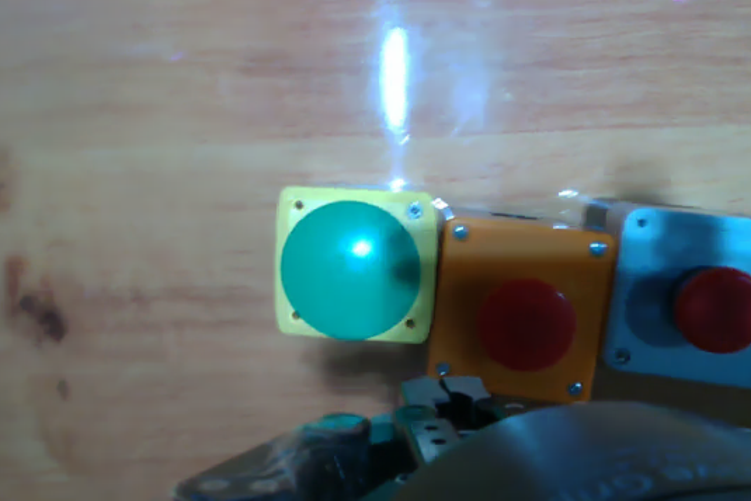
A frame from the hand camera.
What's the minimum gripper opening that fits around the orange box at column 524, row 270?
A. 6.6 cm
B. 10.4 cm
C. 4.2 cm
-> A.
